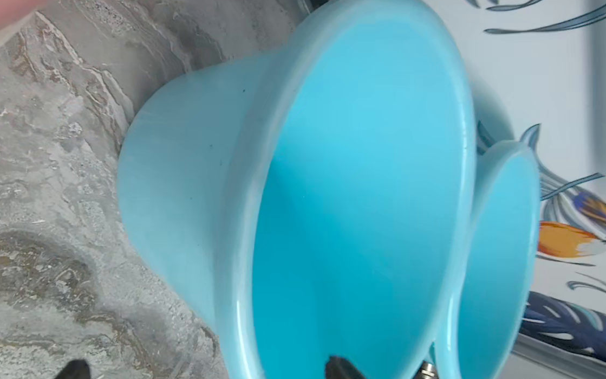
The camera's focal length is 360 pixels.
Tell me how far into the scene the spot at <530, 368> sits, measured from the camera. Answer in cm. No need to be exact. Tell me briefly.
Measured from the camera, the spot at <530, 368> is 74 centimetres away.
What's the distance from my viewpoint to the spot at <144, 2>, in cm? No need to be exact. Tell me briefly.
The range from the camera to the spot at <144, 2> is 25 centimetres.
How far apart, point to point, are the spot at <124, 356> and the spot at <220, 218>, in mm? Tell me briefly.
The distance of the spot at <124, 356> from the spot at <220, 218> is about 217 millimetres.
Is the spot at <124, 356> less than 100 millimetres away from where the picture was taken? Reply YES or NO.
NO
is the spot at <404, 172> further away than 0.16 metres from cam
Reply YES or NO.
YES
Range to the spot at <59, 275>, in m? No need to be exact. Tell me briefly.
From the lens, the spot at <59, 275> is about 0.23 metres away.
